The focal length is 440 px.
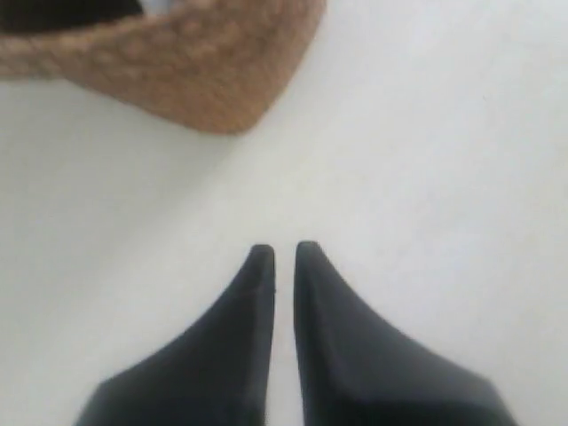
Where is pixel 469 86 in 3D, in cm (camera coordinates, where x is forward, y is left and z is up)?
(37.4, -15.9, 9.1)

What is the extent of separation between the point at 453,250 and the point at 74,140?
33.8 cm

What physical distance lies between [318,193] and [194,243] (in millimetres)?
112

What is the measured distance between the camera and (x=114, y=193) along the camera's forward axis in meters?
0.38

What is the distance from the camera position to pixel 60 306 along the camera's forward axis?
364 mm

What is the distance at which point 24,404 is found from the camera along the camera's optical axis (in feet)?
1.15

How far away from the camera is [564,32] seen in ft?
1.24

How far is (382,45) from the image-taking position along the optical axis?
38.7cm

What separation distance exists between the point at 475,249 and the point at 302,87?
0.647 ft

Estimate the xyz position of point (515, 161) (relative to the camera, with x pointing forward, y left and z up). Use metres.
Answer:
(0.359, -0.190, 0.026)

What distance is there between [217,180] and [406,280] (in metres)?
0.18

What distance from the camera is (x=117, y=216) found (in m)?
0.38

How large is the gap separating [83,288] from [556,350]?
0.37 metres

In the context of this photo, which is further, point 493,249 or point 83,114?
point 83,114

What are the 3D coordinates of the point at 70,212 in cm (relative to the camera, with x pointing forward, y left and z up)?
(38.0, 18.2, -1.7)

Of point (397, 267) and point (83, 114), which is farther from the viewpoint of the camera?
point (83, 114)

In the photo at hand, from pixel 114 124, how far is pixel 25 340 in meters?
0.19

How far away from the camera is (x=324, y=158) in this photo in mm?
372

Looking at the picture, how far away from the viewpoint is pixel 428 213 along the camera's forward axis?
0.35m

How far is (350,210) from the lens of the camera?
14.25 inches
